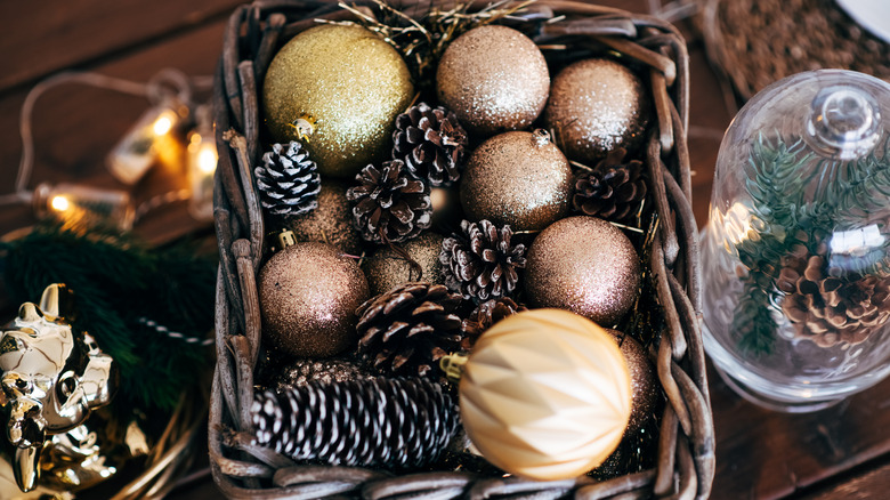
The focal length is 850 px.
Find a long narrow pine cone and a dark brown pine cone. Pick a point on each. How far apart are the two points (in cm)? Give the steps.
Long narrow pine cone: at (358, 421), depth ≈ 41.6 cm
Dark brown pine cone: at (410, 328), depth ≈ 44.6 cm
Difference across the image ≈ 4.9 cm
Depth difference = 44.6 - 41.6 = 3.0 cm
Distance = √(difference across the image² + depth difference²) = √(4.9² + 3.0²) = 5.7 cm
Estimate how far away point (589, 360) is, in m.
0.383
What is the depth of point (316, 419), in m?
0.408
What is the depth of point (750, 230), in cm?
48.0
